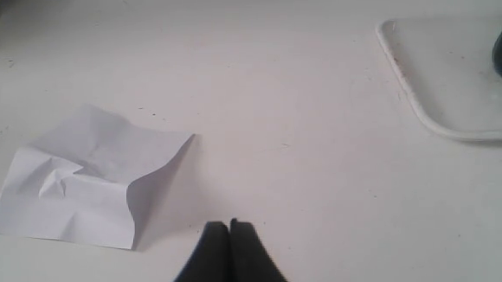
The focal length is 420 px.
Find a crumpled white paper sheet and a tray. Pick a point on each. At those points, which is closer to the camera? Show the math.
Crumpled white paper sheet: pixel (86, 176), depth ≈ 29.3 cm
Tray: pixel (441, 80), depth ≈ 39.2 cm
Depths: 29.3 < 39.2
Closer to the camera: crumpled white paper sheet
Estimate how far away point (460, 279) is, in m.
0.252
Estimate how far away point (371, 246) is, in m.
0.271
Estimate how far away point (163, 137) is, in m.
0.354
